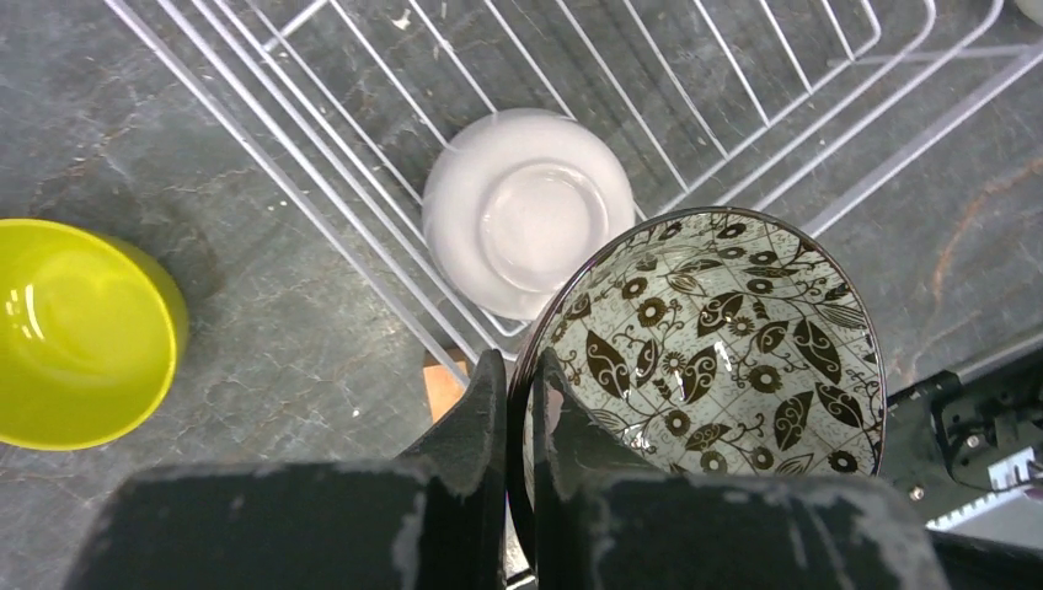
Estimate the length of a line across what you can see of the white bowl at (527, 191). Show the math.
Actual span ≈ 9.5 cm
Edges: (445, 275), (592, 134)
Apparent span = √((592 - 445)² + (275 - 134)²) = 204 px
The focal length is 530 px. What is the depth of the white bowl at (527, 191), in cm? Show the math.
Depth = focal length · actual span / apparent span = 530 · 9.5 / 204 = 24.7 cm
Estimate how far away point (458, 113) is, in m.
0.296
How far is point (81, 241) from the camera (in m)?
0.265
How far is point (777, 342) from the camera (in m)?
0.176
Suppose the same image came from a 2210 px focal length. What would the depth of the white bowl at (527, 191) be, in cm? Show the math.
Depth = focal length · actual span / apparent span = 2210 · 9.5 / 204 = 102.9 cm
